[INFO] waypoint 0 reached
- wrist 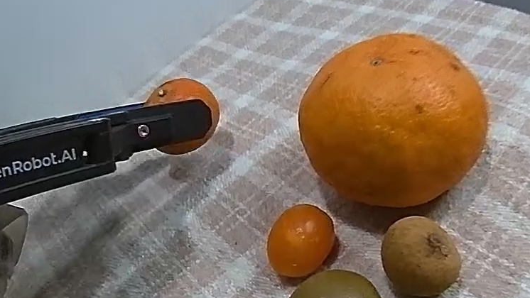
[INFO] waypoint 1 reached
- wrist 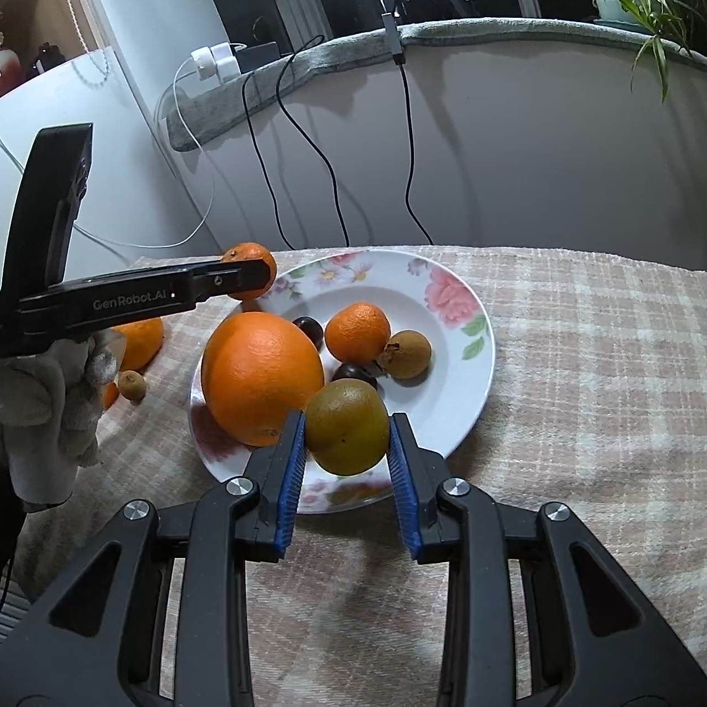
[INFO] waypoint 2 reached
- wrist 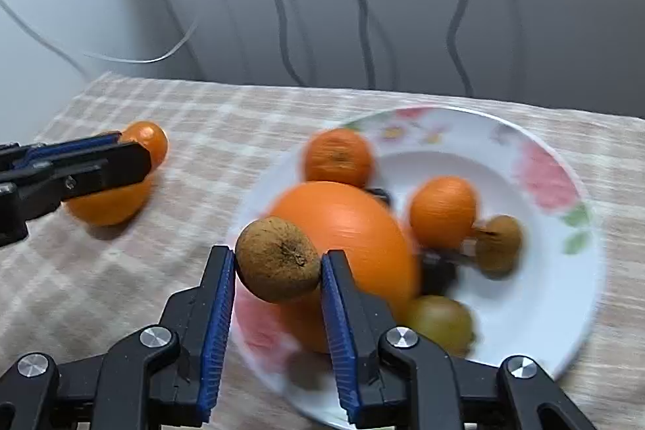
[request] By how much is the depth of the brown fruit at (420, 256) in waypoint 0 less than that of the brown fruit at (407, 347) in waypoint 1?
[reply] 4.2 cm
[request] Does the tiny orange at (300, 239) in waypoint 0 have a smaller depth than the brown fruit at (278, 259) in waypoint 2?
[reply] No
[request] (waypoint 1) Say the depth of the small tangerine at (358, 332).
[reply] 18.7 cm
